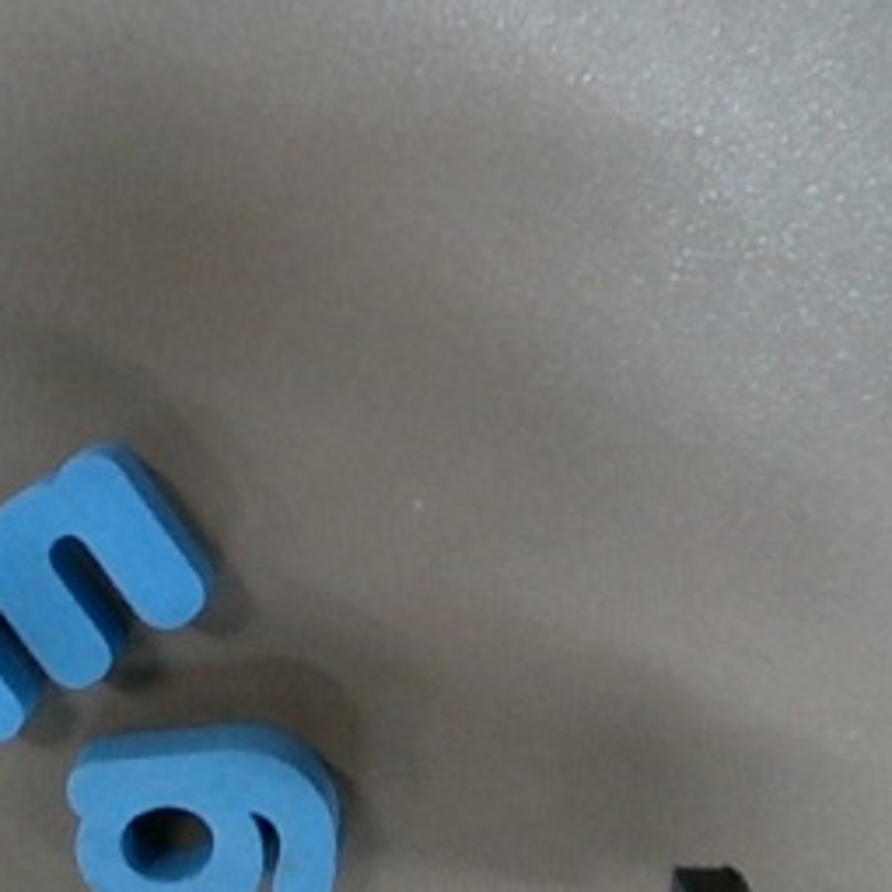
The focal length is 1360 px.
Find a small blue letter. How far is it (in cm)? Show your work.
Position in the image: (243, 781)
Edge pixels: (79, 839), (336, 815)
Apparent size = √((336 − 79)² + (839 − 815)²) = 258 px
Physical size ≈ 3.3 cm
Depth = focal length × physical size / apparent size = 1360 × 3.3 / 258 = 17.4 cm
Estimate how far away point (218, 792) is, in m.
0.167
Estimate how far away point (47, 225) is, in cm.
16.3
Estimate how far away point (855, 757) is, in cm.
16.9
